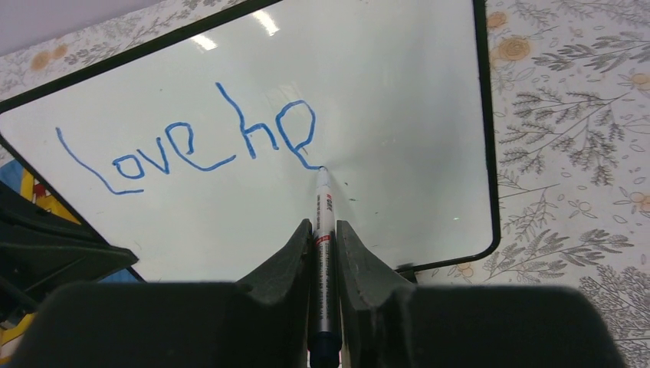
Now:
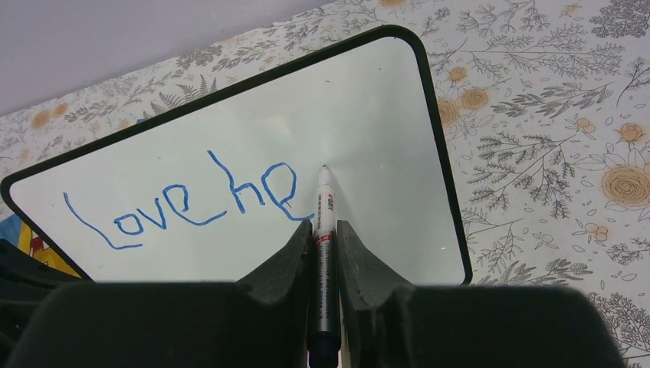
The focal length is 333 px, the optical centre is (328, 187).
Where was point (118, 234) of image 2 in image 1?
[117, 178]
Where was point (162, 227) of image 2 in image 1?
[165, 171]
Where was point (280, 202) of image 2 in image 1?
[295, 147]
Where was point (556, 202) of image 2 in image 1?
[599, 168]
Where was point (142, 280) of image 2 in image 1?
[145, 229]
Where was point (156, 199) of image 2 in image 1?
[158, 139]
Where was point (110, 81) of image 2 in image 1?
[112, 21]
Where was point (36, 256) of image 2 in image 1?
[39, 202]
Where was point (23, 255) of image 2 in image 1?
[22, 200]
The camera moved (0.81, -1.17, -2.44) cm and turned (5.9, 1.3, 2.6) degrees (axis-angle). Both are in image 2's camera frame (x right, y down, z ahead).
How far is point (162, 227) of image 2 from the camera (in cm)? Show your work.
In image 1: (165, 171)
Lens distortion: small
Corrected for the turn = (165, 171) rotated by (-5.9, -1.3, -2.6) degrees = (155, 213)
Disparity in y = 213 − 227 = -14 px
Pixels from centre = 213 − 187 = 26 px
Depth = (focal length × move down − pixels from centre × move ahead) / disparity = (333 × (-1.17) − 26 × (-2.44)) / (-14) = (-389.61 − (-63.44)) / (-14) = -326.17 / (-14) = 23.3 cm
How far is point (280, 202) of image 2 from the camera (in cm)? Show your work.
In image 1: (295, 147)
Lens distortion: small
Corrected for the turn = (295, 147) rotated by (-5.9, -1.3, -2.6) degrees = (287, 183)
Disparity in y = 183 − 202 = -19 px
Pixels from centre = 183 − 187 = -4 px
Depth = (focal length × move down − pixels from centre × move ahead) / disparity = (333 × (-1.17) − (-4) × (-2.44)) / (-19) = (-389.61 − 9.76) / (-19) = -399.37 / (-19) = 21.0 cm
